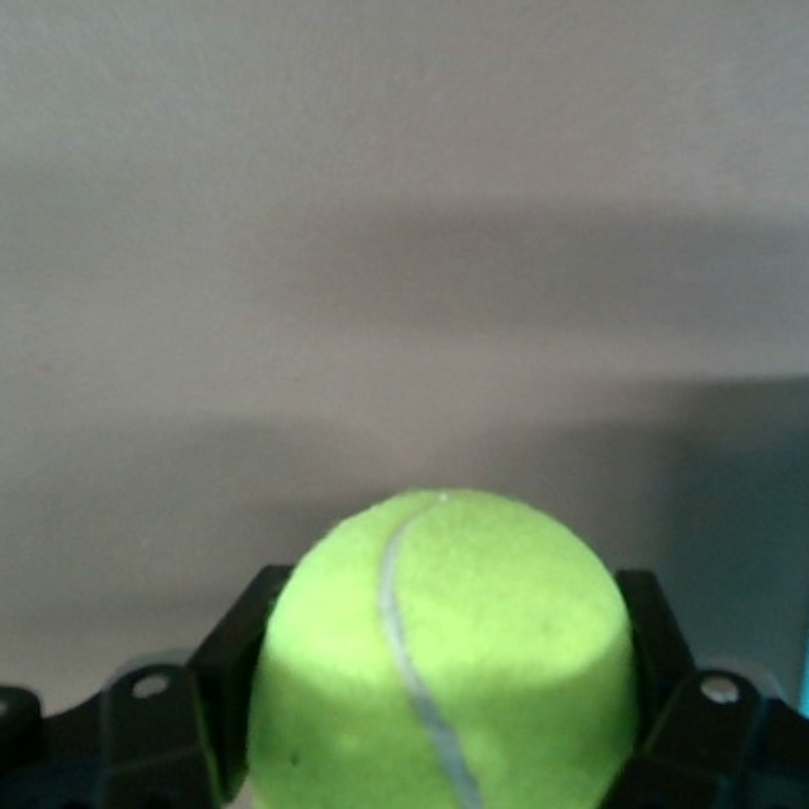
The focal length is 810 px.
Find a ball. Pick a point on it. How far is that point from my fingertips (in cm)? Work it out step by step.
Where the fingertips would meet: pixel (463, 606), depth ≈ 16.4 cm
Ball: pixel (445, 652), depth ≈ 11.5 cm
Ahead = object depth − fingertip depth = 11.5 − 16.4 = -4.9 cm
Right of the fingertips ≈ 0.1 cm
Down from the fingertips ≈ -1.1 cm
Straight-line distance = √(ahead² + right² + down²) = √((-4.9)² + 0.1² + (-1.1)²) = 5.0 cm
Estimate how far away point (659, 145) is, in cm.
19.5
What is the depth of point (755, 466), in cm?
21.5
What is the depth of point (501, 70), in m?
0.185
